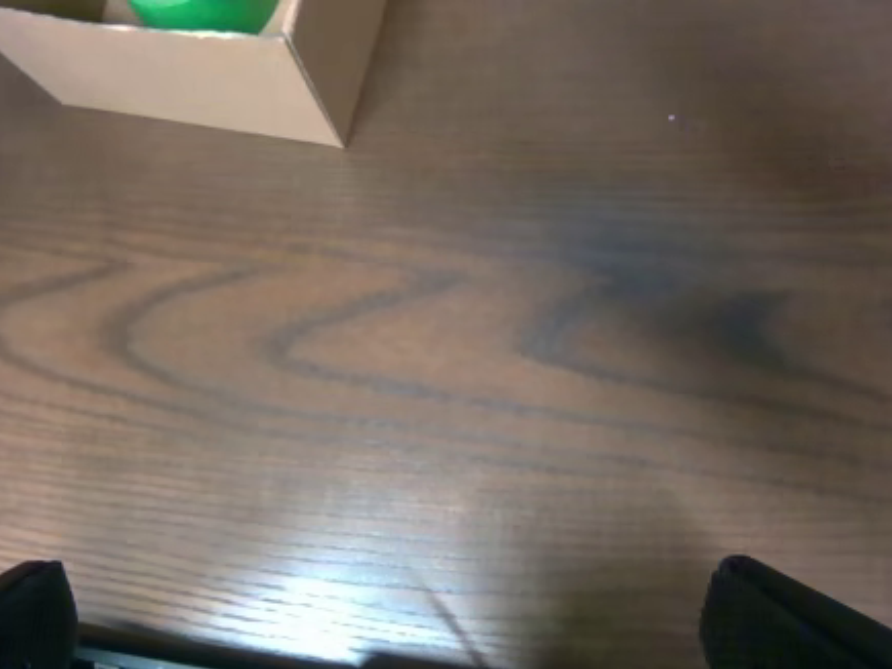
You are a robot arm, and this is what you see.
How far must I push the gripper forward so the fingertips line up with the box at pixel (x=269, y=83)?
26.3 cm
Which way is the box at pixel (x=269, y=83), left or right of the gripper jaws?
left
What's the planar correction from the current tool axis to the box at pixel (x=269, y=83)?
5.5 cm left and 6.3 cm up
